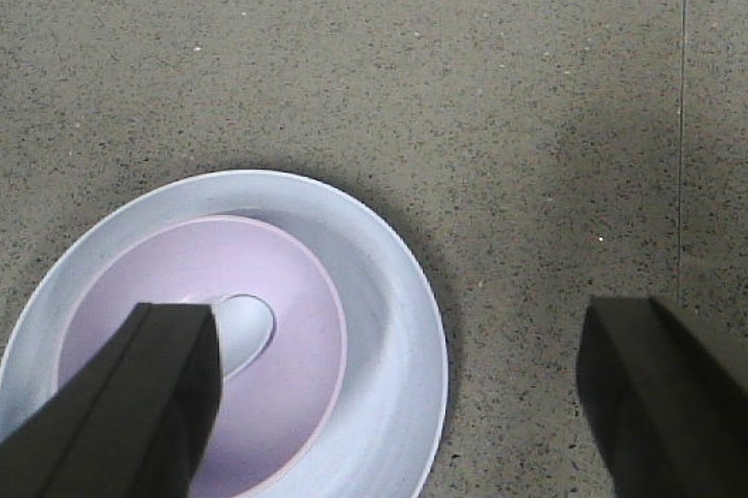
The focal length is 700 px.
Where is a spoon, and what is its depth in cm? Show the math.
Pixel: (245, 320)
Opposite edges: (240, 295), (250, 362)
Apparent size = sqrt((250 - 240)**2 + (362 - 295)**2) = 68 px
True size ~ 3.6 cm
Distance = focal length * true size / apparent size = 700 * 3.6 / 68 = 37.1 cm
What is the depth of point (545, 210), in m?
0.42
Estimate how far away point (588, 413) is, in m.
0.11
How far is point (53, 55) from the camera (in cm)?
48.3
